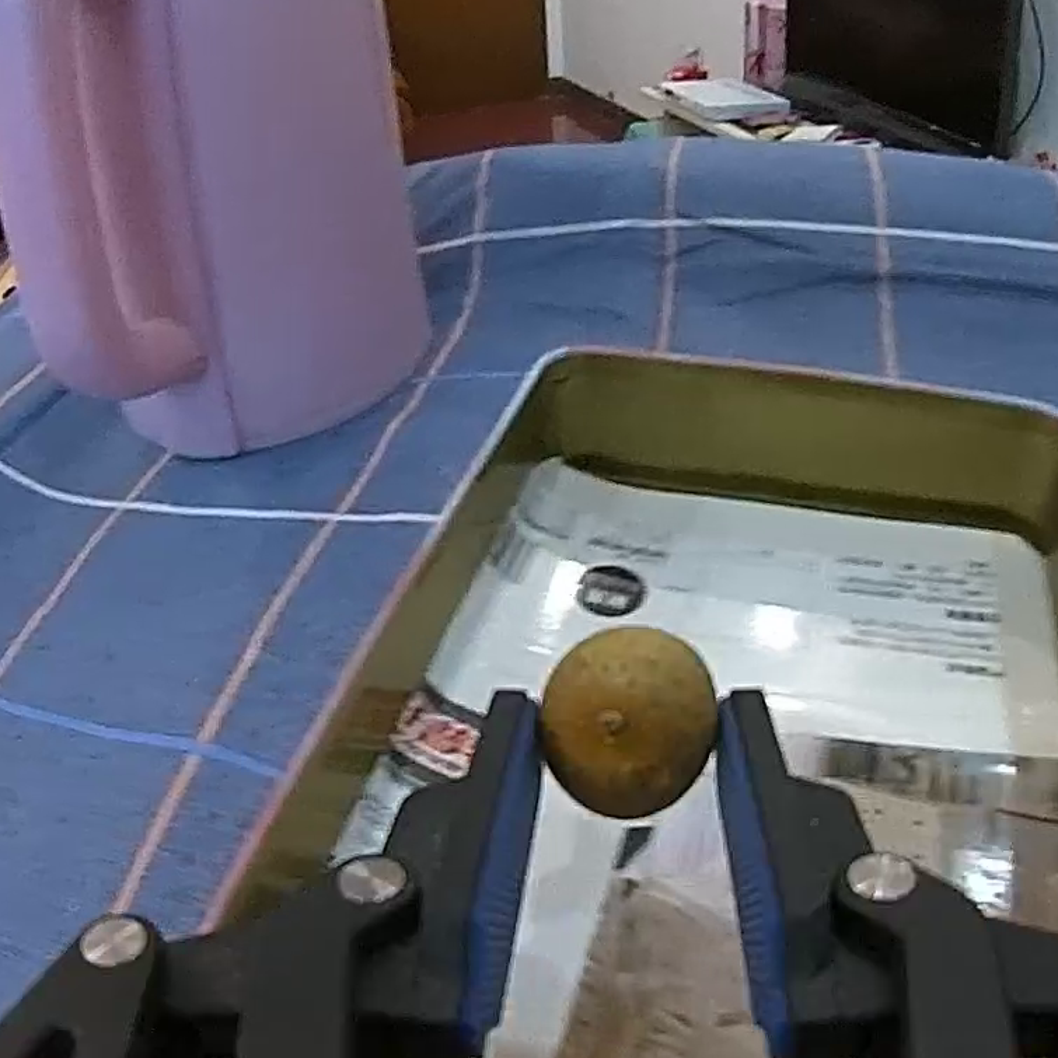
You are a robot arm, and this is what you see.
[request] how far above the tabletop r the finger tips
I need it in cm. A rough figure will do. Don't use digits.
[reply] five centimetres
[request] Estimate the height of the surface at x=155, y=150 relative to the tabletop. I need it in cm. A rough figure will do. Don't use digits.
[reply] eleven centimetres
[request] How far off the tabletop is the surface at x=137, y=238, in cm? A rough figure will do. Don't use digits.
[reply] nine centimetres
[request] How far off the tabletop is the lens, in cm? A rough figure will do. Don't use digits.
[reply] sixteen centimetres
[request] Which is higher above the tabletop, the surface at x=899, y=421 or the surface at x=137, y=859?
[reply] the surface at x=899, y=421
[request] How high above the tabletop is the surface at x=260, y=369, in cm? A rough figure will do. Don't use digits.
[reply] three centimetres
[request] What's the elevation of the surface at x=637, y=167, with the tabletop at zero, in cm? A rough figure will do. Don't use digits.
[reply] five centimetres
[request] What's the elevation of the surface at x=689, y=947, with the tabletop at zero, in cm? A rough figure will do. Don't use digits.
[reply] zero centimetres
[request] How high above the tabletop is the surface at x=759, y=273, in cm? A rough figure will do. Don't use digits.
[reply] two centimetres
